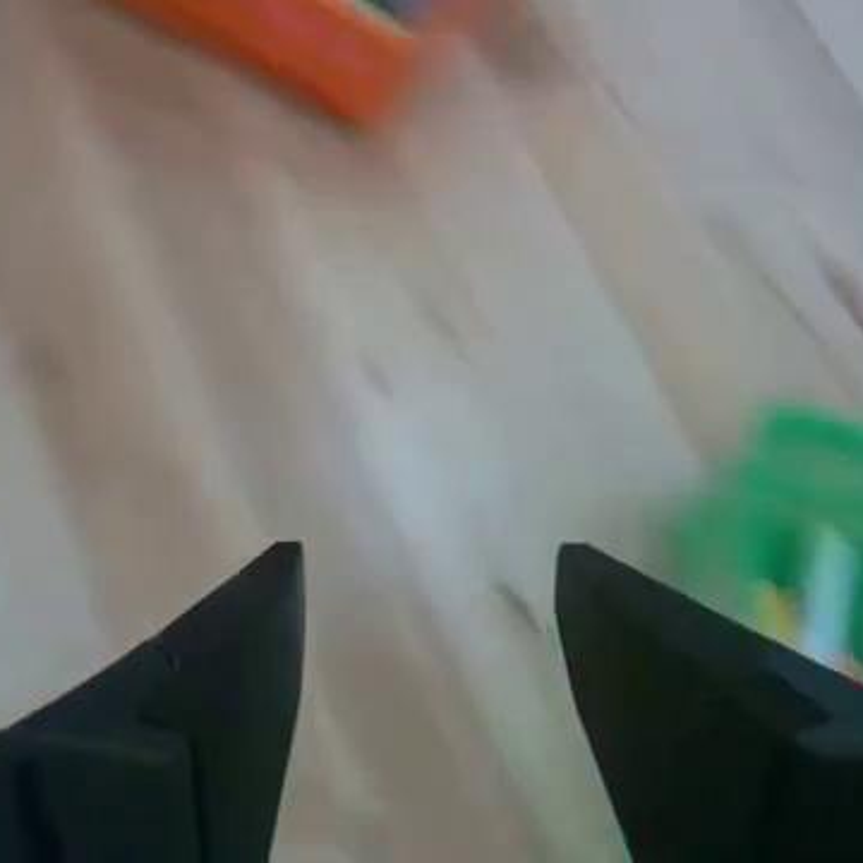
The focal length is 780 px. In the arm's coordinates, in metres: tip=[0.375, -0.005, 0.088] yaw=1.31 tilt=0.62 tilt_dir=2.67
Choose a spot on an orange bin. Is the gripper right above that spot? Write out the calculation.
Orange bin: at (336, 49)
Spot straight below the gripper: (340, 597)
Offset right in the picture ≈ -0.007 m
Offset up in the picture ≈ 0.143 m
Picture right, in the arm's axes = (cos(yaw), sin(yaw)) = (cos(1.31), sin(1.31)) = (0.258, 0.966)
Picture up, in the arm's axes = (-sin(yaw), cos(yaw)) = (-0.966, 0.258)
Move = offset right · picture right + offset up · picture up = -0.007 · (0.258, 0.966) + 0.143 · (-0.966, 0.258) = (-0.140, 0.030) m
New position = tip + move = (0.375, -0.005) + (-0.140, 0.030) = (0.235, 0.025) m
Length of the move = √((-0.140)² + 0.030²) = 0.143 m
Lined up (within 0.02 m)? 0.143 ≥ 0.02, so no
